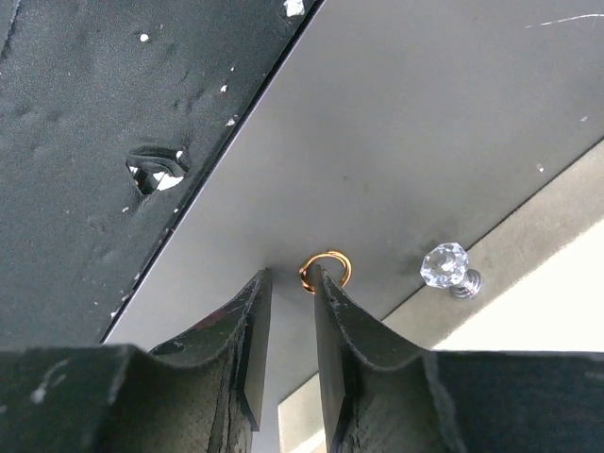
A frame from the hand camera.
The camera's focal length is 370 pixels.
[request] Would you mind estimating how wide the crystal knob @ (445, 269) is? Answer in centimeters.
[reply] 1.5 cm
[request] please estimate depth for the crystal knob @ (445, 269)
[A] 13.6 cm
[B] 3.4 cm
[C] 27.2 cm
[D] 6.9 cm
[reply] [A] 13.6 cm
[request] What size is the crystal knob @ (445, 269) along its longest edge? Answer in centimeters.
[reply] 2.3 cm
